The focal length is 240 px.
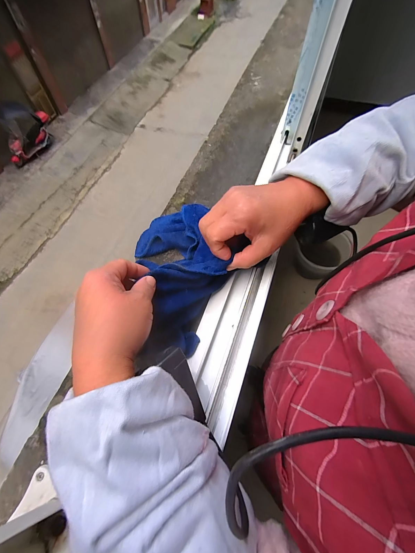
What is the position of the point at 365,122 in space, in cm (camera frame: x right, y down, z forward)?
(16.6, -16.2, 27.0)

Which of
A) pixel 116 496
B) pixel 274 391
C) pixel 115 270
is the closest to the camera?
pixel 116 496

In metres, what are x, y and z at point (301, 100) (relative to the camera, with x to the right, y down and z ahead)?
(0.159, -0.299, 0.434)

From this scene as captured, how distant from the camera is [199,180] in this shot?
1.517 ft

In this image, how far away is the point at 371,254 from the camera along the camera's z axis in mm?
226

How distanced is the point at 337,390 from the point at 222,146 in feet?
1.634

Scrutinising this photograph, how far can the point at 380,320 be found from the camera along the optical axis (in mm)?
166

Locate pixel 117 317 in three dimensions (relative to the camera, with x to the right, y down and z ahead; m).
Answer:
(-0.072, 0.033, 0.182)

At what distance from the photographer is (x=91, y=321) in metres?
0.175

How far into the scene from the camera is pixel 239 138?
0.528m

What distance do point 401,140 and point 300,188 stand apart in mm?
105

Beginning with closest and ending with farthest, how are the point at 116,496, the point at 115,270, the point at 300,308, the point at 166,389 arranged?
the point at 116,496
the point at 166,389
the point at 115,270
the point at 300,308

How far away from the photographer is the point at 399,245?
0.690ft

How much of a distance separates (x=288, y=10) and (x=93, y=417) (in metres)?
1.280

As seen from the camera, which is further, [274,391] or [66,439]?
[274,391]

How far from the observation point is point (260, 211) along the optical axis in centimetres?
24.7

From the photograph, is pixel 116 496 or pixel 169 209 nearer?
pixel 116 496

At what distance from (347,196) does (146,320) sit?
0.232 m

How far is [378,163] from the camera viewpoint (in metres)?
0.253

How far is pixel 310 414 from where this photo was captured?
6.73 inches

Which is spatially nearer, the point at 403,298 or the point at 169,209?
the point at 403,298

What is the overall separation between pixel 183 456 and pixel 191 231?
0.945 ft

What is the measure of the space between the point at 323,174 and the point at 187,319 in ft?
0.718
